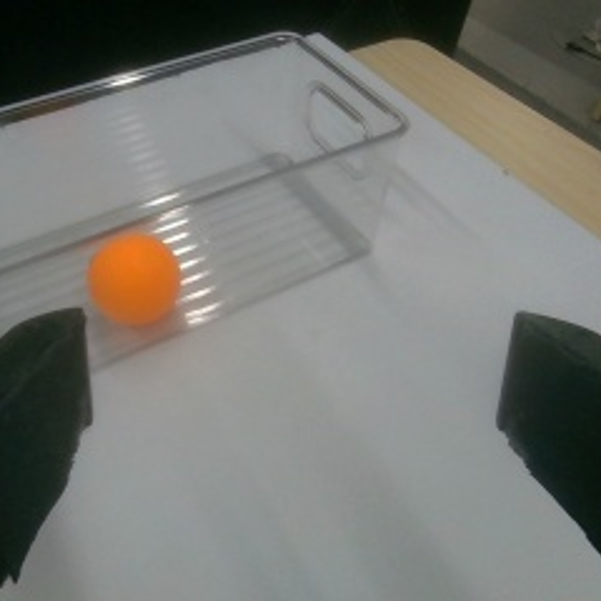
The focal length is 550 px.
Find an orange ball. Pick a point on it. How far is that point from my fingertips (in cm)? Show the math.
Where the fingertips would meet: pixel (287, 332), depth ≈ 11.2 cm
Orange ball: pixel (133, 276), depth ≈ 21.2 cm
Ahead = object depth - fingertip depth = 21.2 - 11.2 = 10.0 cm
Right of the fingertips ≈ -5.2 cm
Down from the fingertips ≈ -1.6 cm
Total distance = √(ahead² + right² + down²) = √(10.0² + (-5.2)² + (-1.6)²) = 11.4 cm
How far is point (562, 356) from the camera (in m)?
0.080
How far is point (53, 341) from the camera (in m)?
0.080
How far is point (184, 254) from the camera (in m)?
0.217
